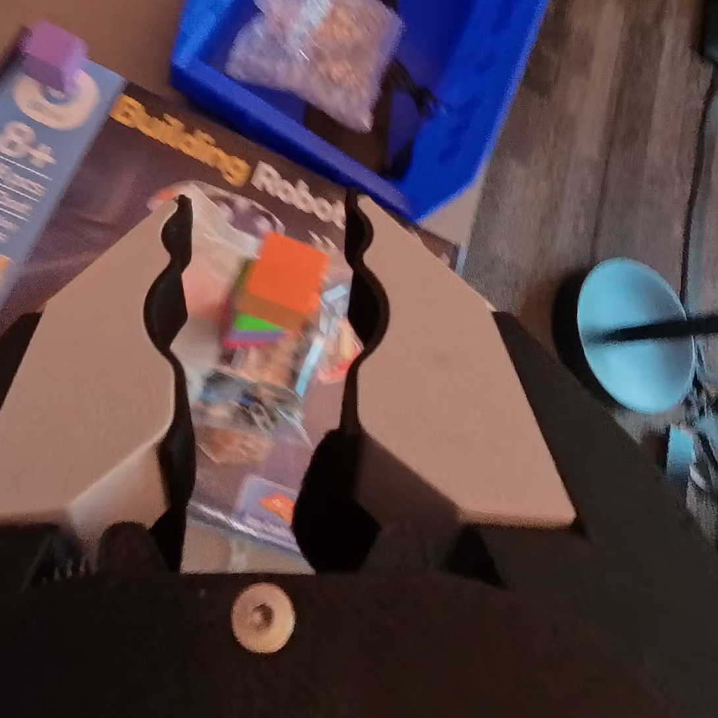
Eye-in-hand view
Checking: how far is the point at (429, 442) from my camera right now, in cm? 7.6
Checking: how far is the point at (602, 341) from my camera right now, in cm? 144.8
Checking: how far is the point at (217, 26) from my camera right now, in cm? 34.0
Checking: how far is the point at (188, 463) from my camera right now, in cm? 8.4
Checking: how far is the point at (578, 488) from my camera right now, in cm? 7.5
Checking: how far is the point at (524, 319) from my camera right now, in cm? 142.4
